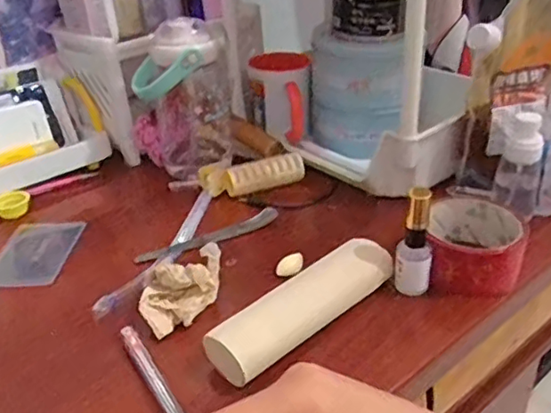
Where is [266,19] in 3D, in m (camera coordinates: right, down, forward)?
(-0.016, -0.346, 1.073)

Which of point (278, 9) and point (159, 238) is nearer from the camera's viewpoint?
point (159, 238)

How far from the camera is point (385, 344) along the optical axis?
49.4 cm

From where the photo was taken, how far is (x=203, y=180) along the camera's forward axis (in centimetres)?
63.0

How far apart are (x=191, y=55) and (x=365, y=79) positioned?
0.632 ft

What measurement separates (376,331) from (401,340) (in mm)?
25

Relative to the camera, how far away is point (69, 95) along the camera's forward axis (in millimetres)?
744

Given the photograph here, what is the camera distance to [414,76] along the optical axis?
1.711 feet

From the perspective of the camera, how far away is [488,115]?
568 mm

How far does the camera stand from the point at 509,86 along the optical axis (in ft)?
1.913

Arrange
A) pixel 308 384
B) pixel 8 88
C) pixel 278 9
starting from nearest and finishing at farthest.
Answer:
pixel 308 384 < pixel 8 88 < pixel 278 9

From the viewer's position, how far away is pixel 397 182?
1.965 feet

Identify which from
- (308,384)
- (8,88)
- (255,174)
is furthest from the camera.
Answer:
(8,88)

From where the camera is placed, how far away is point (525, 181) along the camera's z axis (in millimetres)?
550

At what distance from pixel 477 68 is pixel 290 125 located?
232mm

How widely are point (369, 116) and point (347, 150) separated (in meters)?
0.061

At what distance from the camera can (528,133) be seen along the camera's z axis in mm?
515

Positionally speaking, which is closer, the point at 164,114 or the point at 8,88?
the point at 164,114

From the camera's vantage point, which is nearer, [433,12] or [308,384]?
[308,384]

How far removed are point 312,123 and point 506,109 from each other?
0.788ft

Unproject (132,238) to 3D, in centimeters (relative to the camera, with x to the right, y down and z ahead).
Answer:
(-19.2, 4.2, 77.8)

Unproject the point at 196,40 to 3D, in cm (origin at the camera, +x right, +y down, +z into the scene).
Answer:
(-8.3, -17.4, 60.8)

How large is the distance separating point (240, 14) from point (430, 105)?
27.1 centimetres
